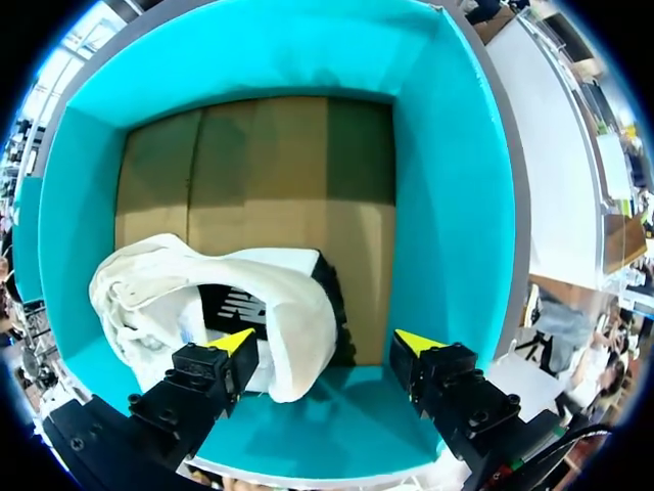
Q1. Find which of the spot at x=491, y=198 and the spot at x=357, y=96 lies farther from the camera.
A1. the spot at x=357, y=96

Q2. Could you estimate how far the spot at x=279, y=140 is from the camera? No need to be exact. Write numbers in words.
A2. nineteen centimetres

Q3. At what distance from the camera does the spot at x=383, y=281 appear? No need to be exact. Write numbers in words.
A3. twenty centimetres

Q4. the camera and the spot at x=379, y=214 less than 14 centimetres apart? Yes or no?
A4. no

